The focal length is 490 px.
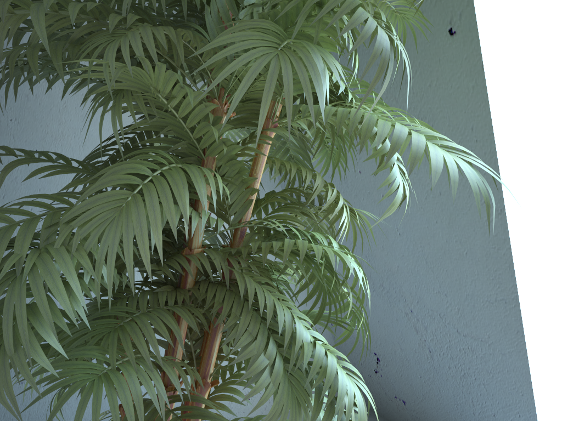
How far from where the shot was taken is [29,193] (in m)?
1.68

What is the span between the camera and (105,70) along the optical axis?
1.99 feet

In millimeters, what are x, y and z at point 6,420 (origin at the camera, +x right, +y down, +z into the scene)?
(-969, 740, 1716)

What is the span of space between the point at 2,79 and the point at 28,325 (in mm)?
607

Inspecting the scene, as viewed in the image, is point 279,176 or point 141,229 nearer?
point 141,229

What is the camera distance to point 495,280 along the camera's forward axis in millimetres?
1669

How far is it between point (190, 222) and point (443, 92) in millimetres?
942

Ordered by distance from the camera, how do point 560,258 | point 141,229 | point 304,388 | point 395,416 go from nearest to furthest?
point 141,229 < point 304,388 < point 560,258 < point 395,416

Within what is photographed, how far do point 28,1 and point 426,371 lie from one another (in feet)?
7.02

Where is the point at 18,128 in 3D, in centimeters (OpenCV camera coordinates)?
(-88, -28, 164)

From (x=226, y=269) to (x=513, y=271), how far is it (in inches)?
45.1

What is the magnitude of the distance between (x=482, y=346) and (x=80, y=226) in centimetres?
171

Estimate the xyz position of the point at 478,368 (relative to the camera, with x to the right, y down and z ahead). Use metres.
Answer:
(0.79, 0.63, 1.95)

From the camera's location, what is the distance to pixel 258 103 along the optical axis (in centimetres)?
100

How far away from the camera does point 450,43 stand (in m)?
1.37

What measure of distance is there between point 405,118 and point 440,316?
1.19m

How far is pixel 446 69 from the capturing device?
4.67 feet

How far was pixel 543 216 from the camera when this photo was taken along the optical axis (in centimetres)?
167

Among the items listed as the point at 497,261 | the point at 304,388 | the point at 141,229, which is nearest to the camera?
the point at 141,229

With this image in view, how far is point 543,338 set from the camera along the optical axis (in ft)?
5.88

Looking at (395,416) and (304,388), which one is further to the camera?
(395,416)

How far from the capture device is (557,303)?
1.84 metres

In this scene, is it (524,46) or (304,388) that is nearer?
(304,388)
